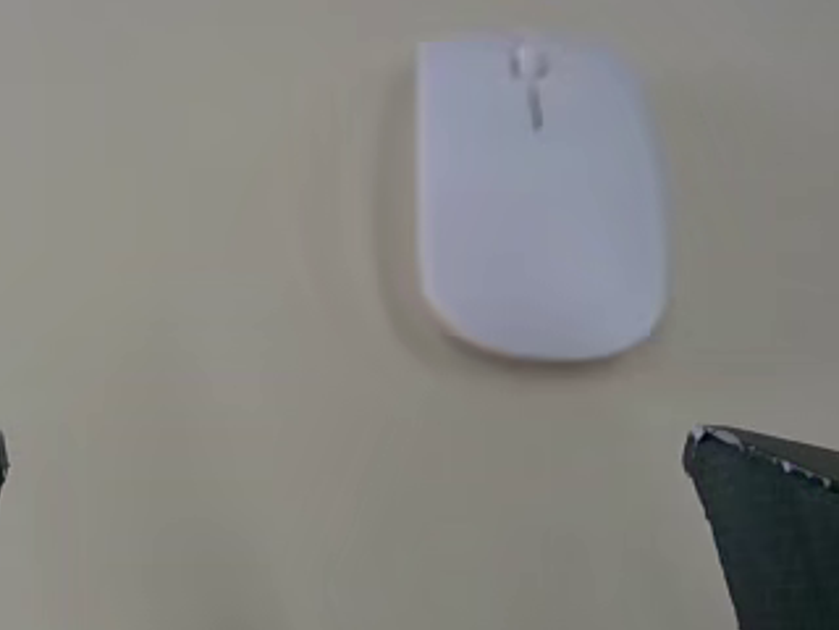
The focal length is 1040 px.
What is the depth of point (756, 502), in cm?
9.0
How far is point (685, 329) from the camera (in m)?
0.23
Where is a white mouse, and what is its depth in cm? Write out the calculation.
Position in the image: (541, 190)
Opposite edges: (418, 198), (667, 198)
Apparent size = 667 − 418 = 249 px
True size ≈ 5.9 cm
Distance from the camera = focal length × true size ÷ apparent size = 1040 × 5.9 ÷ 249 = 24.6 cm
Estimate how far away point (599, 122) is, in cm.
26.6
